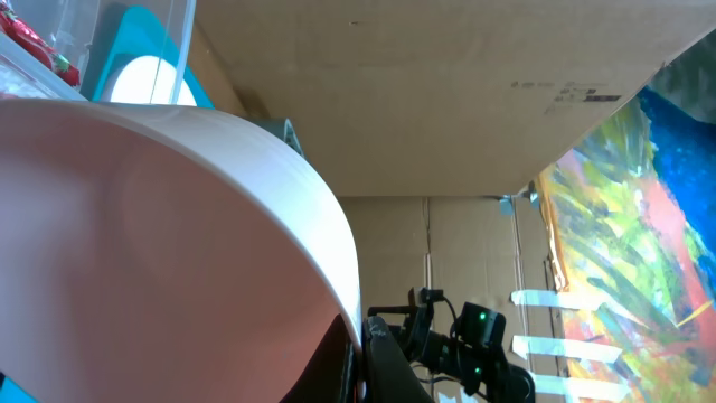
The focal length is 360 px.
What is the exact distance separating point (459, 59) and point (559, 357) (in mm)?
920

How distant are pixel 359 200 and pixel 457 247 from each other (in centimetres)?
34.0

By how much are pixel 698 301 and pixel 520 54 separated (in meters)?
1.06

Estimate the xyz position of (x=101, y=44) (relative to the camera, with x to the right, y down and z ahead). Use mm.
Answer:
(-234, -144, 326)

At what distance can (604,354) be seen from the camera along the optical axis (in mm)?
1051

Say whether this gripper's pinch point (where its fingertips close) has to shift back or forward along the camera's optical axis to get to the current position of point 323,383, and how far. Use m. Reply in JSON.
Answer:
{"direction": "back", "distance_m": 0.035}

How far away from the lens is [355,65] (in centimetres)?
62.5

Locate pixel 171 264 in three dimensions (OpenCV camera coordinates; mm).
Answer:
(-75, 25, 145)

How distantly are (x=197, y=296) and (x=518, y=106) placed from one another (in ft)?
2.41

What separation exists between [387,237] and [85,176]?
1.05 meters

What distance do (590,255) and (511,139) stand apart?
0.55 metres

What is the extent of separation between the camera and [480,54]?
0.59 metres

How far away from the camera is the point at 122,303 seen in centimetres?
14.0

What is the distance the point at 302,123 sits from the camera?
800mm

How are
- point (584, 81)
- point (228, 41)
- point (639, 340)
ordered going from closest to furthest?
1. point (228, 41)
2. point (584, 81)
3. point (639, 340)

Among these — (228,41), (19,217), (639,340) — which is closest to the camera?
(19,217)

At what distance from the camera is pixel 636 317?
107.9cm

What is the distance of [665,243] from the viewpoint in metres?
1.14

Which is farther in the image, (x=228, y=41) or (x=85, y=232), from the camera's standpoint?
(x=228, y=41)

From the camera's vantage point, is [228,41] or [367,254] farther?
[367,254]

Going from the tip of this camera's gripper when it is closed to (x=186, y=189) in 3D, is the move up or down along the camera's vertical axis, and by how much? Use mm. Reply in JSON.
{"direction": "up", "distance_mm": 38}

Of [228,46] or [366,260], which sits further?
[366,260]

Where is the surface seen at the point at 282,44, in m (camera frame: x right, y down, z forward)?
(-0.122, -0.253, 0.579)

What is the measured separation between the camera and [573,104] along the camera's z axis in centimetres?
71.8

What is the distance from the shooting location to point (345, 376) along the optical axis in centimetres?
6.5

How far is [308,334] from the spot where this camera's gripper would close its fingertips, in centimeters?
5.0

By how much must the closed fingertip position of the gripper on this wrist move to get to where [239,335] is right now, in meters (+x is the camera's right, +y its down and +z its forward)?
(-0.048, 0.021, 0.054)
